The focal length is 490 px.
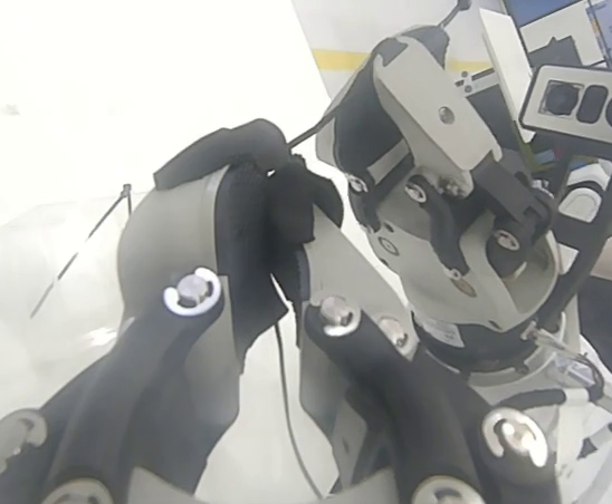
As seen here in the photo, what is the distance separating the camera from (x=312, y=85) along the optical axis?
2.220ft

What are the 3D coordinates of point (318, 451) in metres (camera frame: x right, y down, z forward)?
(0.010, 0.186, 0.514)

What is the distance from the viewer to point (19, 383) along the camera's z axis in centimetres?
30.2

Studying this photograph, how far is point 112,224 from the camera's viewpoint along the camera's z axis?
37.4 cm

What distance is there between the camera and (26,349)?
308mm

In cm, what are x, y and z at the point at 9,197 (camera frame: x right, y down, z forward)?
(-19.6, -3.8, 31.4)

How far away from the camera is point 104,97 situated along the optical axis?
39.0cm

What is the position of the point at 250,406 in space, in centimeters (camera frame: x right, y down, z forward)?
(-5.0, 12.9, 45.4)

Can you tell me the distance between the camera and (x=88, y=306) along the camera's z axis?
1.137ft

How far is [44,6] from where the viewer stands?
360 millimetres

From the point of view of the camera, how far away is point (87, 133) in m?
0.37

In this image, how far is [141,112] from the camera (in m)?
0.42
